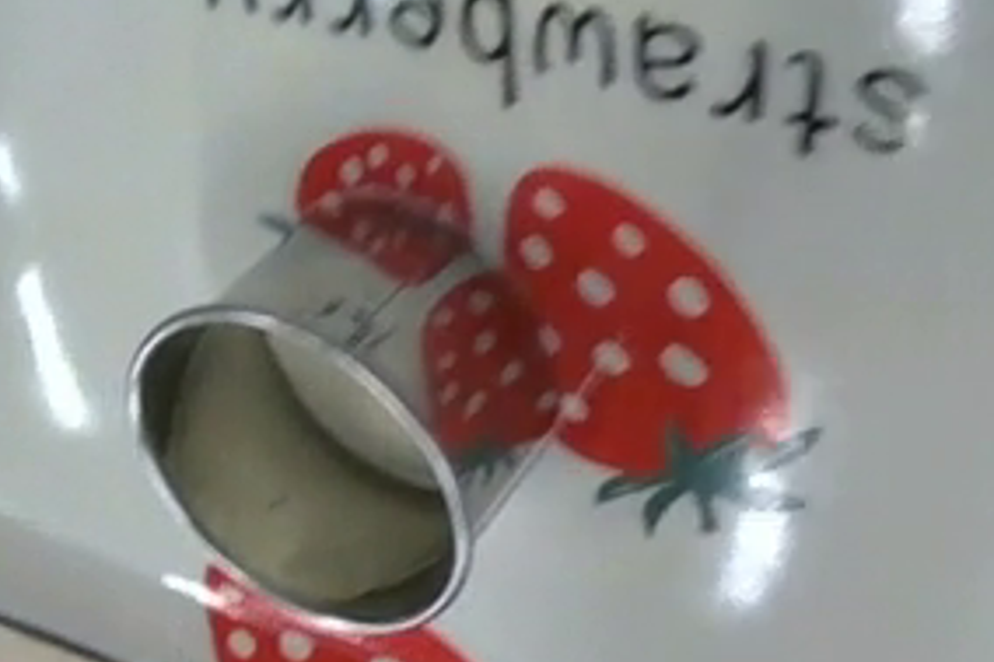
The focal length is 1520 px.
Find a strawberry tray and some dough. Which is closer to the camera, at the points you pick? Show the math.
Strawberry tray: at (845, 8), depth ≈ 18.6 cm
Dough: at (306, 516), depth ≈ 25.7 cm
Comparison: 18.6 < 25.7
Answer: strawberry tray
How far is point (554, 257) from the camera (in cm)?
23.0
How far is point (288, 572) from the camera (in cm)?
25.2
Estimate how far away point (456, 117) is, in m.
0.221
